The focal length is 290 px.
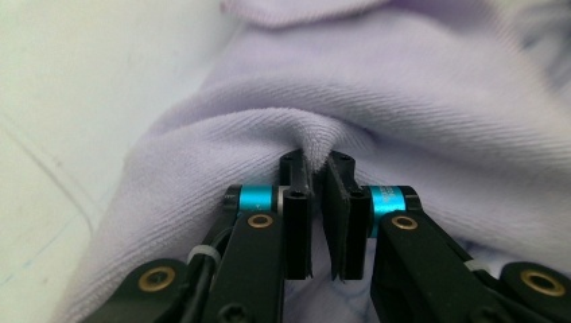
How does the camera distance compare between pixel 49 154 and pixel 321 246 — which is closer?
pixel 321 246

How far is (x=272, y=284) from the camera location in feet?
0.170

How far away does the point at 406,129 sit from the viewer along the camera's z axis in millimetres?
97

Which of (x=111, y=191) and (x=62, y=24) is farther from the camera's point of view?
(x=62, y=24)

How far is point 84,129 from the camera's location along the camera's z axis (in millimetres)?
142

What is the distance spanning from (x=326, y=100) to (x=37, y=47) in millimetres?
176

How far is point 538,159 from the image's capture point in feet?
0.290

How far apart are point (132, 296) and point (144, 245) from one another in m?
0.034

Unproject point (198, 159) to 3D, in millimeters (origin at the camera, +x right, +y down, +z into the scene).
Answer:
(-28, -1, 94)

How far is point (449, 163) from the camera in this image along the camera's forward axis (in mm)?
100

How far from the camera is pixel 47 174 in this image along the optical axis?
0.426ft

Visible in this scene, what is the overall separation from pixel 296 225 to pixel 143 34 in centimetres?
16.2

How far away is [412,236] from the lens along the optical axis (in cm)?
6.5

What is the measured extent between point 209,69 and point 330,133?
96 millimetres

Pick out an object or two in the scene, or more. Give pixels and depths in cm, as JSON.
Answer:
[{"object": "lavender towel", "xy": [349, 101], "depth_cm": 9.9}]

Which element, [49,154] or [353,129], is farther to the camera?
[49,154]

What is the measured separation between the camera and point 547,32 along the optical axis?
0.584 ft

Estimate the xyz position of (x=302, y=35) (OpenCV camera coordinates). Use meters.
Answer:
(0.008, -0.064, 0.147)
